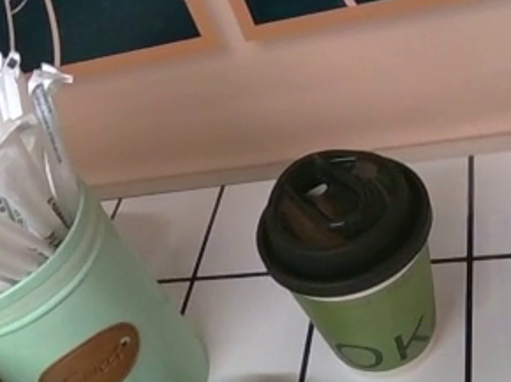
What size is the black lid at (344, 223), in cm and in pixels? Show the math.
Physical size: about 8.4 cm
Opposite edges: (259, 223), (430, 223)
Size in pixels = 430 - 259 = 171 px
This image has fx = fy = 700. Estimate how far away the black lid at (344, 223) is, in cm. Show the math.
Distance from the camera = focal length * physical size / size in pixels = 700 * 8.4 / 171 = 34.4 cm
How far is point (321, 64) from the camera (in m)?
0.512
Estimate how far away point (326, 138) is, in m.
0.565
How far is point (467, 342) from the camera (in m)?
0.407
